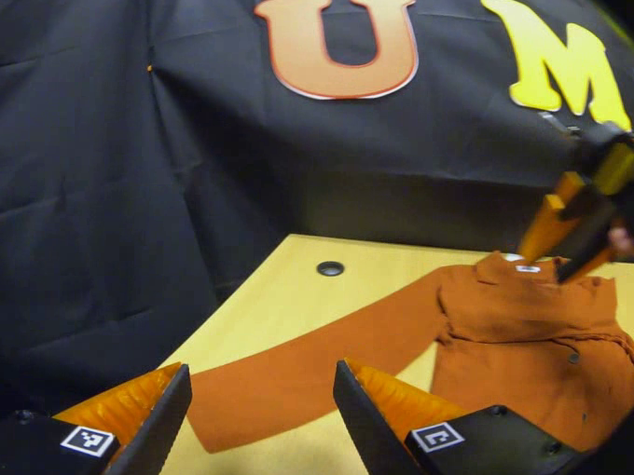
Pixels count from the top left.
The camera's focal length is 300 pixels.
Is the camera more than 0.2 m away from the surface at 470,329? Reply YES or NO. YES.
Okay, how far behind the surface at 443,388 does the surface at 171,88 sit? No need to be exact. 0.24 m.
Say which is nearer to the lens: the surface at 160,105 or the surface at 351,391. The surface at 351,391.
